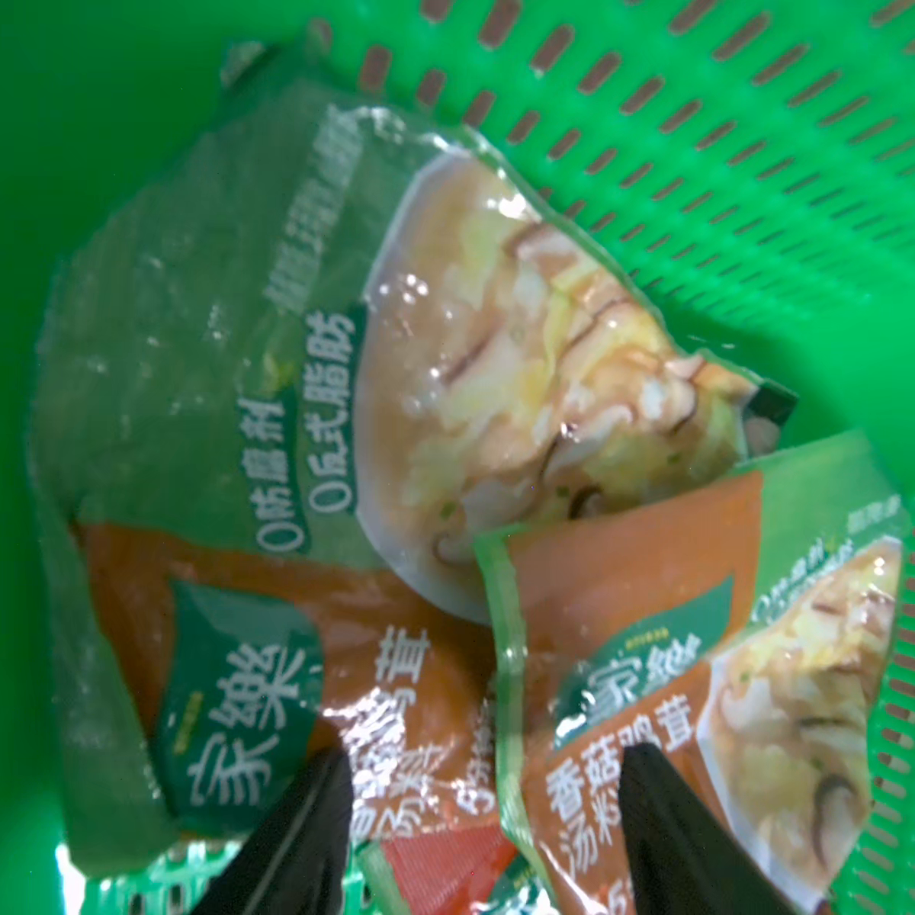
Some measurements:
[request] how far is the hand from the large green packet located at <324, 396> at the finger tips
Give it in mm.
[reply] 68 mm.
